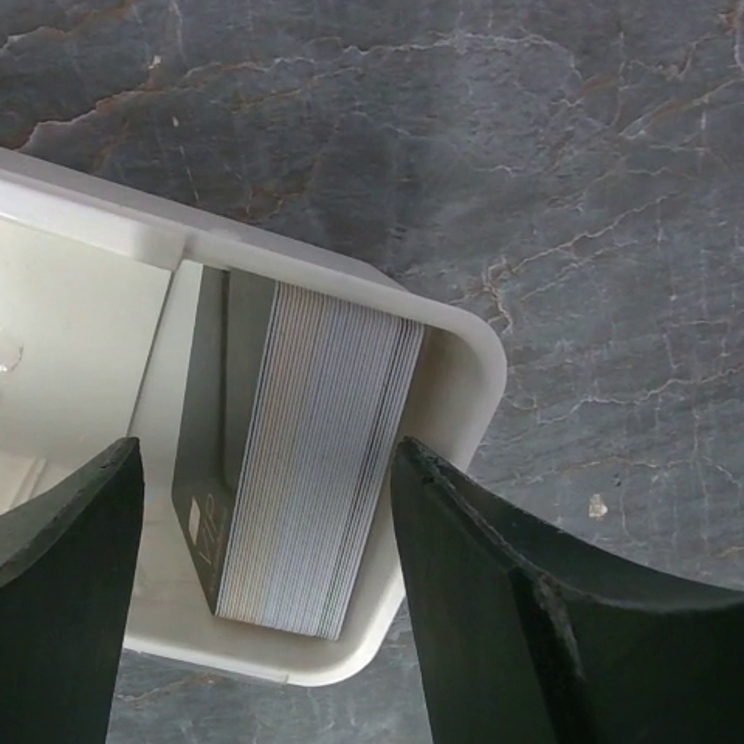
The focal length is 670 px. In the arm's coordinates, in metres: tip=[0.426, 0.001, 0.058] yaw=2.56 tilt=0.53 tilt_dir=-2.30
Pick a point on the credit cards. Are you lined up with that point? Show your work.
Credit cards: at (318, 450)
Spot straight below the gripper: (267, 449)
Offset right in the image ~ 0.010 m
Offset up in the image ~ 0.003 m
Image right, in the arm's axes = (cos(yaw), sin(yaw)) = (cos(2.56), sin(2.56)) = (-0.836, 0.549)
Image up, in the arm's axes = (-sin(yaw), cos(yaw)) = (-0.549, -0.836)
Move = offset right * image right + offset up * image up = 0.010 * (-0.836, 0.549) + 0.003 * (-0.549, -0.836) = (-0.010, 0.003) m
Target = tip + move = (0.426, 0.001) + (-0.010, 0.003) = (0.416, 0.004) m
Length of the move = sqrt((-0.010)**2 + 0.003**2) = 0.010 m
Lined up (within 0.02 m)? 0.010 < 0.02, so yes
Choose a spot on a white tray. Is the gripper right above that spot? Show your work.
White tray: at (465, 357)
Spot straight below the gripper: (267, 449)
Offset right in the image ~ 0.038 m
Offset up in the image ~ 0.025 m
Image right, in the arm's axes = (cos(yaw), sin(yaw)) = (cos(2.56), sin(2.56)) = (-0.836, 0.549)
Image up, in the arm's axes = (-sin(yaw), cos(yaw)) = (-0.549, -0.836)
Move = offset right * image right + offset up * image up = 0.038 * (-0.836, 0.549) + 0.025 * (-0.549, -0.836) = (-0.045, 0.000) m
Target = tip + move = (0.426, 0.001) + (-0.045, 0.000) = (0.381, 0.001) m
Length of the move = sqrt((-0.045)**2 + 0.000**2) = 0.045 m
Lined up (within 0.02 m)? 0.045 >= 0.02, so no
